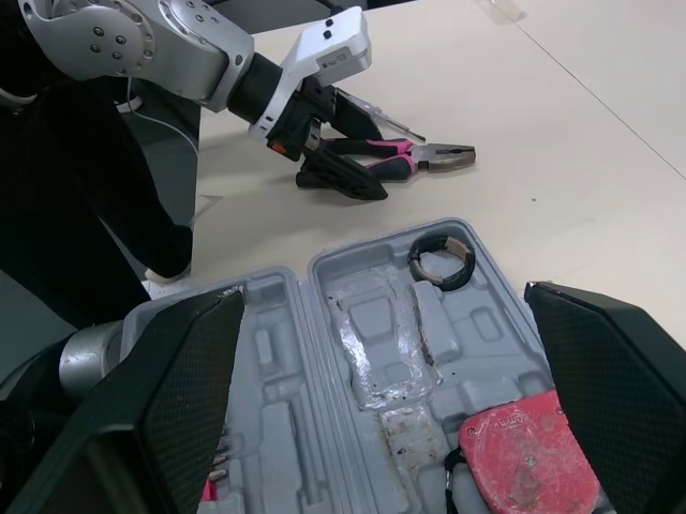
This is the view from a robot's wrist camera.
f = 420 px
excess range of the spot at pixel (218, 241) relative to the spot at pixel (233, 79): 0.051 m
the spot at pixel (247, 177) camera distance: 0.401 m
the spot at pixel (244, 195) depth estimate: 0.383 m
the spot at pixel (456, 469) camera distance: 0.213 m
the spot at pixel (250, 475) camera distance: 0.223 m
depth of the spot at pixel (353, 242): 0.305 m
